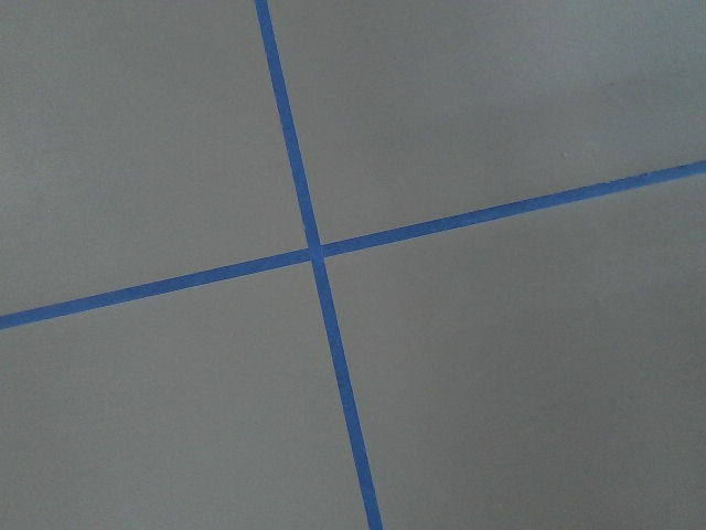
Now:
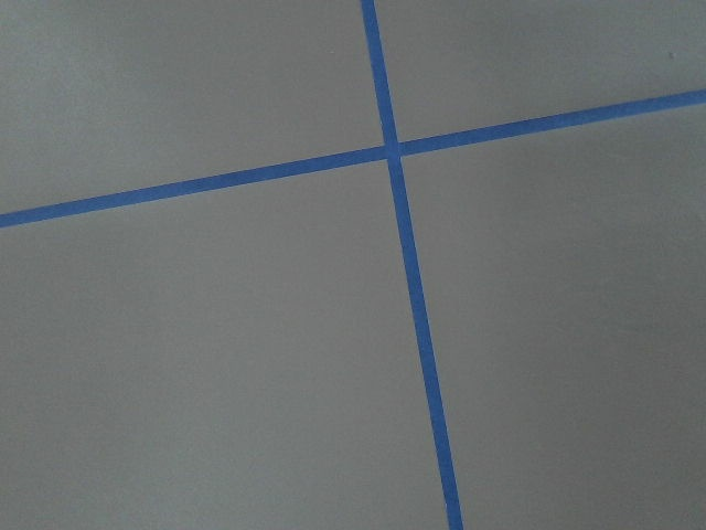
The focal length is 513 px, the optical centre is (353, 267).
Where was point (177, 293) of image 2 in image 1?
[112, 400]
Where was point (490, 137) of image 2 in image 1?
[405, 236]
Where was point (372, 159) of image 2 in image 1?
[297, 261]
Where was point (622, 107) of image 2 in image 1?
[523, 204]
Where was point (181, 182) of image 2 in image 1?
[114, 291]
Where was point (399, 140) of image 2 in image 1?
[322, 243]
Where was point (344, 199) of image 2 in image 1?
[273, 300]
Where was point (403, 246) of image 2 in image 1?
[330, 342]
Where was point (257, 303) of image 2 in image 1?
[192, 405]
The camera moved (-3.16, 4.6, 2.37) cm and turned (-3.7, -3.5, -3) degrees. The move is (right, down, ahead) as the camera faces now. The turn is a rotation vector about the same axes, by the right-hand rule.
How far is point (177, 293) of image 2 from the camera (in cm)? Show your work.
Match in image 1: (112, 400)
Lens distortion: small
With the camera's turn undone = (112, 400) rotated by (3.7, 3.5, 3) degrees = (147, 351)
Disparity in y = 351 - 293 = 58 px
Pixels from centre = 351 - 267 = 84 px
Depth = (focal length * move down - pixels from centre * move ahead) / disparity = (513 * 4.6 - 84 * 2.37) / 58 = (2359.8 - 199.08) / 58 = 2160.72 / 58 = 37.3 cm
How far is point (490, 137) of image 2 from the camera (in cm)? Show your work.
Match in image 1: (405, 236)
Lens distortion: small
With the camera's turn undone = (405, 236) rotated by (3.7, 3.5, 3) degrees = (440, 206)
Disparity in y = 206 - 137 = 69 px
Pixels from centre = 206 - 267 = -61 px
Depth = (focal length * move down - pixels from centre * move ahead) / disparity = (513 * 4.6 - (-61) * 2.37) / 69 = (2359.8 - (-144.57)) / 69 = 2504.37 / 69 = 36.3 cm
